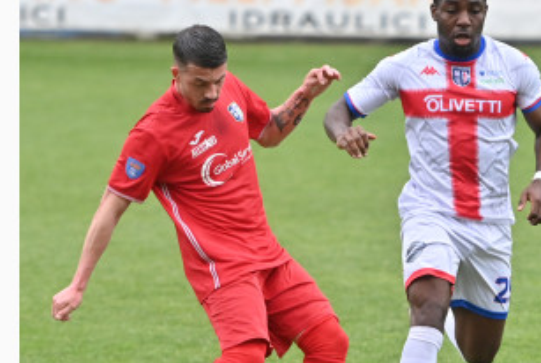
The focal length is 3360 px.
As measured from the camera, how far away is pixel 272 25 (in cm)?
5498

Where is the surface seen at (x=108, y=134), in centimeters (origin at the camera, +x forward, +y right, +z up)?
(3877, -187, 54)

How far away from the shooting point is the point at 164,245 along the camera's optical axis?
26.8 metres

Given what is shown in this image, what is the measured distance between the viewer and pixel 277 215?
29163 mm

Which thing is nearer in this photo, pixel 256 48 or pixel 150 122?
pixel 150 122

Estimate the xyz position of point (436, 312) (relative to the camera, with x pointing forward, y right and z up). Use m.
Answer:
(14.89, 0.74, -0.58)

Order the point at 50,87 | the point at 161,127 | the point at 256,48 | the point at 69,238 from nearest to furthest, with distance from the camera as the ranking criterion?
the point at 161,127 → the point at 69,238 → the point at 50,87 → the point at 256,48

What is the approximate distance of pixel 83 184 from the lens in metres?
32.5

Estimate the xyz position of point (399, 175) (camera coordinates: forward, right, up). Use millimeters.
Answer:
(34791, 1334, 64)

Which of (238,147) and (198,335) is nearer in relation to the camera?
(238,147)

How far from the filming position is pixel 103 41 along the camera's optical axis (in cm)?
5698

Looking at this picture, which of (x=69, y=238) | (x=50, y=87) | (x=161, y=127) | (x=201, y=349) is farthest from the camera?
(x=50, y=87)

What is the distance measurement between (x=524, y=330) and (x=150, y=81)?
26576 millimetres

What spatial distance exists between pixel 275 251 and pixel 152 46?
1625 inches

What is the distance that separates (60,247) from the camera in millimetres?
26326

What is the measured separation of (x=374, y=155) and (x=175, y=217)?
22.3 m

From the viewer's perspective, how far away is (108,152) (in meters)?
36.4

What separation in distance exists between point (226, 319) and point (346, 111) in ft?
5.83

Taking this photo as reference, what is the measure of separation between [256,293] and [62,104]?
1152 inches

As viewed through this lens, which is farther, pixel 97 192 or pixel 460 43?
pixel 97 192

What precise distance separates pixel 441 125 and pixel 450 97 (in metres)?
0.14

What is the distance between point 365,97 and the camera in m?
15.6

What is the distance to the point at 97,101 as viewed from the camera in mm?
43842
